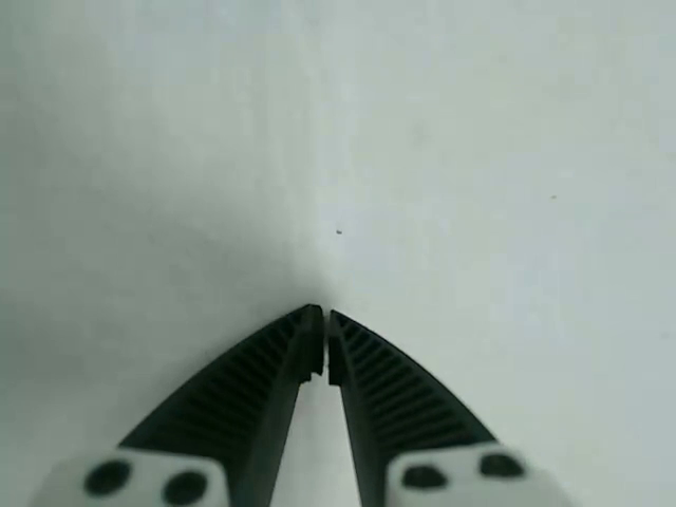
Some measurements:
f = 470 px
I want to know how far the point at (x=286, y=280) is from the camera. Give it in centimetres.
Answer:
Somewhere near 11.7 centimetres.
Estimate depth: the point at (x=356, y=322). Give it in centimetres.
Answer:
Approximately 11.6 centimetres.
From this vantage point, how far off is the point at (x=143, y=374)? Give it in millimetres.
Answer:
About 116 millimetres from the camera.
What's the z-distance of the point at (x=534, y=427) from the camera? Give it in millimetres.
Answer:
Estimated at 137 millimetres.
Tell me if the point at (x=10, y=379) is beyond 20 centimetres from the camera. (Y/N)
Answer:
N
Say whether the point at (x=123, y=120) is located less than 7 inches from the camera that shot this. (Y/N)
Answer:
Y
